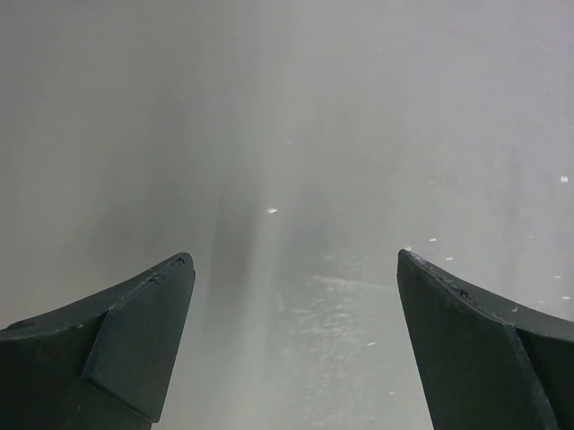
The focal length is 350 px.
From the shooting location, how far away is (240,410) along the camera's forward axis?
222mm

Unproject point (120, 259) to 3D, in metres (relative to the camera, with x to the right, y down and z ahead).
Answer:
(-0.103, 0.026, 0.209)

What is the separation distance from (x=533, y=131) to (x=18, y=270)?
403 millimetres

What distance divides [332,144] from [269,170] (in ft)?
0.17

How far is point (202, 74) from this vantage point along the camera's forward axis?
0.23 m

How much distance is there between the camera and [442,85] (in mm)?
286

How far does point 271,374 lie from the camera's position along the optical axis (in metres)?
0.23

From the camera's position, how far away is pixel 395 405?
25.3 centimetres

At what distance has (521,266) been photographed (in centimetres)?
29.5

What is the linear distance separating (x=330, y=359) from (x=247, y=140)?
16.1cm

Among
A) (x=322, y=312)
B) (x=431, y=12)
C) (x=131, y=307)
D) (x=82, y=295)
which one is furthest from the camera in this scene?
(x=431, y=12)

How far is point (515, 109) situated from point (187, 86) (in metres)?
0.28

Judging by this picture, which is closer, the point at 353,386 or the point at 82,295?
the point at 82,295

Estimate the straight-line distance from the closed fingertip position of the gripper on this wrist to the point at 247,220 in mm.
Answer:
89

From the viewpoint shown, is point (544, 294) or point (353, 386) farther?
point (544, 294)

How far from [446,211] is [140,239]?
0.740ft

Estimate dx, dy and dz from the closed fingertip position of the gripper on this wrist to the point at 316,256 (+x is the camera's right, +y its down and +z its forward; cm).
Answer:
(1.6, 0.9, 9.5)

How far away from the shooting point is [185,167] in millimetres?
223

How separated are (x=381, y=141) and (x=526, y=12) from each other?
0.670ft

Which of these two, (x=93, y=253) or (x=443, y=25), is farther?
(x=443, y=25)

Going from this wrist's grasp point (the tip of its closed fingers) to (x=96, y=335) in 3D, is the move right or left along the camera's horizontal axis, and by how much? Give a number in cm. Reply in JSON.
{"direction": "left", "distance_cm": 4.5}

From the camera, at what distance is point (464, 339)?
89 millimetres

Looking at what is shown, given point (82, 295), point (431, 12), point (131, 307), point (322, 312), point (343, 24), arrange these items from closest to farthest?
point (131, 307) < point (82, 295) < point (322, 312) < point (343, 24) < point (431, 12)

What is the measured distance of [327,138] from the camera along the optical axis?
25.3cm

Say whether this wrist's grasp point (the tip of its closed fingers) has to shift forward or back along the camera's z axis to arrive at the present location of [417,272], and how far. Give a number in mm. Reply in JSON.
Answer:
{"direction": "back", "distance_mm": 25}

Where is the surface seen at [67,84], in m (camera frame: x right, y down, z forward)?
(-0.134, -0.079, 0.208)

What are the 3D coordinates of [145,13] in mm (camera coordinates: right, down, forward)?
(-94, -130, 223)
